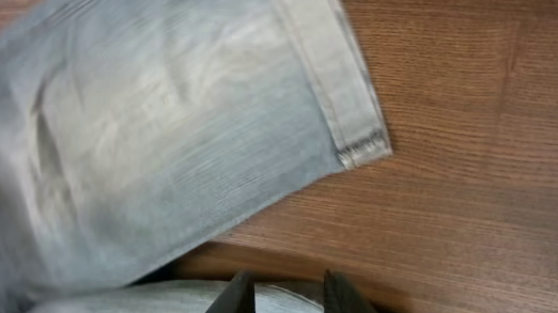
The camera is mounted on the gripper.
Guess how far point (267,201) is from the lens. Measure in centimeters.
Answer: 26.3
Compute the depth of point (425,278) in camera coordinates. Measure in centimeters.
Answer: 24.4
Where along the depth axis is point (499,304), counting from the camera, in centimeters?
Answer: 23.5
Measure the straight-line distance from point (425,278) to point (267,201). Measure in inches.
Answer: 5.1
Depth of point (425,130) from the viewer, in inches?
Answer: 8.9
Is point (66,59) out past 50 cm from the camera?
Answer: No
